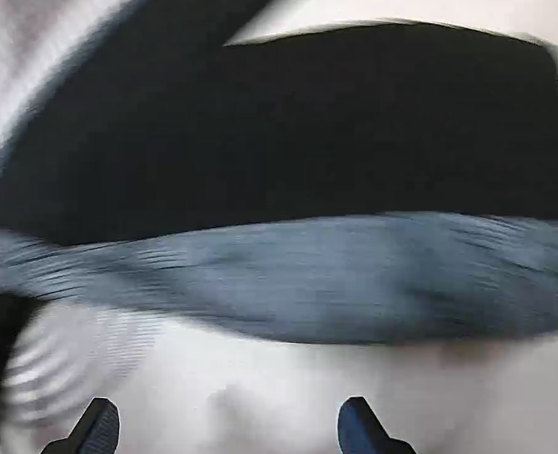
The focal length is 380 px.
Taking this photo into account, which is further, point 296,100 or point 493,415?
point 296,100

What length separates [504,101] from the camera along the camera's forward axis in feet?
0.561

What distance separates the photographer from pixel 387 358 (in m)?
0.169

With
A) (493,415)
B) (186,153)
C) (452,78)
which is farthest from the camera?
(186,153)

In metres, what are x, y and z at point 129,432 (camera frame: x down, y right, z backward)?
(0.118, -0.086, -0.187)

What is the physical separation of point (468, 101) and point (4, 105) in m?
0.412

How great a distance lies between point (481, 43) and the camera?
0.178 meters

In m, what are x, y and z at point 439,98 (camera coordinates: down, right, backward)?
(-0.070, 0.084, -0.181)

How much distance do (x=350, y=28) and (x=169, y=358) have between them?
0.704 ft

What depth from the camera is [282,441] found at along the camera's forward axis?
0.171 meters

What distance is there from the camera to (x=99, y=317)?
0.691 feet

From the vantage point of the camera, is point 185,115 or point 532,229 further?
point 185,115

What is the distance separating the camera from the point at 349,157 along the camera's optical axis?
0.614ft

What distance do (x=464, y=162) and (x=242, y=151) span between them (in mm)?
114

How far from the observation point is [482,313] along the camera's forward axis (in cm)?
15.8

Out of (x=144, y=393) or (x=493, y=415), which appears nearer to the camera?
(x=493, y=415)

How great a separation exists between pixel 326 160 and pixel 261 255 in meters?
0.057

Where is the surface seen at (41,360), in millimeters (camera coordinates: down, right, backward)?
(89, -167, -220)

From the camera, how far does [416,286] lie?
0.534 ft

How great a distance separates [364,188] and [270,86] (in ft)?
0.261

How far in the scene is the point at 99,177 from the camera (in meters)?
0.232

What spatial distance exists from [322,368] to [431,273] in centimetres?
6.8

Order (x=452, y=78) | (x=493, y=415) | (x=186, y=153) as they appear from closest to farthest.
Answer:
(x=493, y=415) → (x=452, y=78) → (x=186, y=153)
